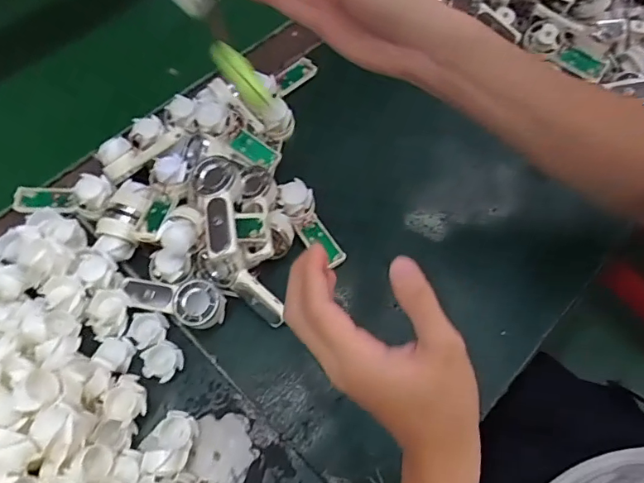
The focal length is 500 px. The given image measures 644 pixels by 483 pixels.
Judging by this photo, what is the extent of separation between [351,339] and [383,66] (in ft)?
0.641

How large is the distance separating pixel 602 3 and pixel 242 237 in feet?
1.557

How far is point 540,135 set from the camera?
0.397m

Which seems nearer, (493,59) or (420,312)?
(420,312)

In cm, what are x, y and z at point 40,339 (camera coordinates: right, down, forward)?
(-22.0, 7.7, 39.0)

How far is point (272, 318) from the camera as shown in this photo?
43.3cm

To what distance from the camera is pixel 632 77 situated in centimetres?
55.1

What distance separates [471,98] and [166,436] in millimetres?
351

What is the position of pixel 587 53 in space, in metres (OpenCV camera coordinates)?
(0.291, -0.207, 0.549)

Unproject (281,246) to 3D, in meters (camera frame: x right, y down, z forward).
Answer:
(-0.037, 0.004, 0.453)

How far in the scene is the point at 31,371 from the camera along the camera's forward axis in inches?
14.07

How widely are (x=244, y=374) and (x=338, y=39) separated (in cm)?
27.9

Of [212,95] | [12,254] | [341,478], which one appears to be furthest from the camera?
[212,95]

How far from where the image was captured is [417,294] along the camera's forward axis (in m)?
0.296

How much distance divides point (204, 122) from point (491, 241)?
1.039 ft

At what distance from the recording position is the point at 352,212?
1.759ft

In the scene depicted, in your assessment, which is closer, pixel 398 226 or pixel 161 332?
pixel 161 332

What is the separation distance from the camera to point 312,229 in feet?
1.567

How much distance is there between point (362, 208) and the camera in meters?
0.541

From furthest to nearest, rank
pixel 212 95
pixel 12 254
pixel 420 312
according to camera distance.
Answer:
pixel 212 95
pixel 12 254
pixel 420 312

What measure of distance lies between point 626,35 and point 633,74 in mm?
57

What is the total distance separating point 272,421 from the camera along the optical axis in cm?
41.1

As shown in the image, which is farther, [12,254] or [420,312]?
[12,254]
